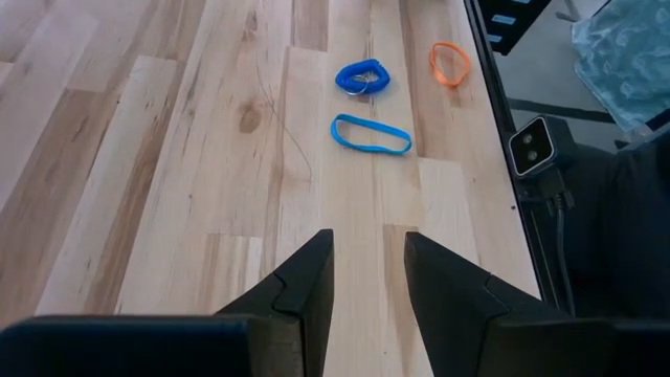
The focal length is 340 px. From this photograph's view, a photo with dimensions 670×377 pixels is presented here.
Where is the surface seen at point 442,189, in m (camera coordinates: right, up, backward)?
(0.095, 0.002, -0.307)

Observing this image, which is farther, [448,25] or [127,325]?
[448,25]

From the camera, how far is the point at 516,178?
1.050 feet

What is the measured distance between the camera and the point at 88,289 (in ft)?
0.715

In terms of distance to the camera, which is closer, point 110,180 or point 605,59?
point 110,180

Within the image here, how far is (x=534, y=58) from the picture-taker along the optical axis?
1.918 m

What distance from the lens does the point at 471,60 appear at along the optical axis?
0.399 meters

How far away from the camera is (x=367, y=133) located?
31.9cm

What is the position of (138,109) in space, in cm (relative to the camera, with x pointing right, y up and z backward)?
(-16.8, 6.9, -28.5)

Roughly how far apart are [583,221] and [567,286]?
5.7cm

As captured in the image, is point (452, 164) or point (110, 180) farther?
point (452, 164)

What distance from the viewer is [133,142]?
0.886 ft

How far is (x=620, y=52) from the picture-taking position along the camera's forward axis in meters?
1.771

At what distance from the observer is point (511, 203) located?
0.313 m

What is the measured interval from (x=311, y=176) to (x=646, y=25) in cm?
219.6

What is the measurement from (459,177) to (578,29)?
2.432m

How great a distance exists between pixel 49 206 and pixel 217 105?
14.5 centimetres
